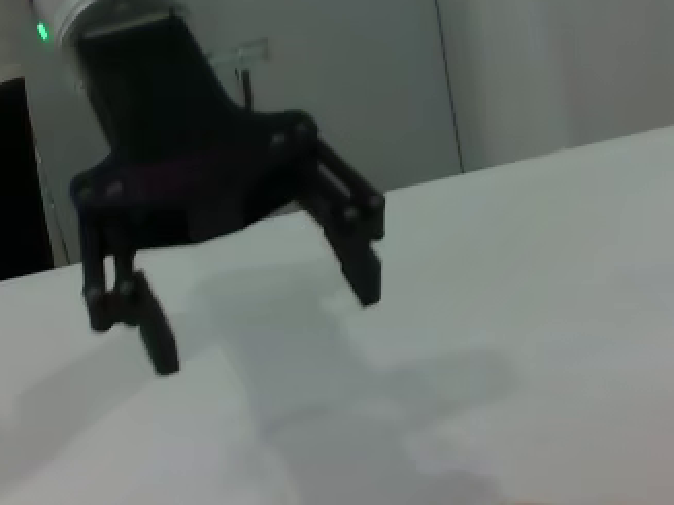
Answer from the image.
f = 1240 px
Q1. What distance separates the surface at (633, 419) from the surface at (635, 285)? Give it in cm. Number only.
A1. 13.7

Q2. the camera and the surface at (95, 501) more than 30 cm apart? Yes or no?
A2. yes

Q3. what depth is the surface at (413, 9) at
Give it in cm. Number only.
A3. 194.3

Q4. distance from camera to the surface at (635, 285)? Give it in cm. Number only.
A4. 68.5

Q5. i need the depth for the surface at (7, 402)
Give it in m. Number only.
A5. 0.658

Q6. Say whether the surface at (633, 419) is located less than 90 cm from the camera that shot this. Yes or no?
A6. yes

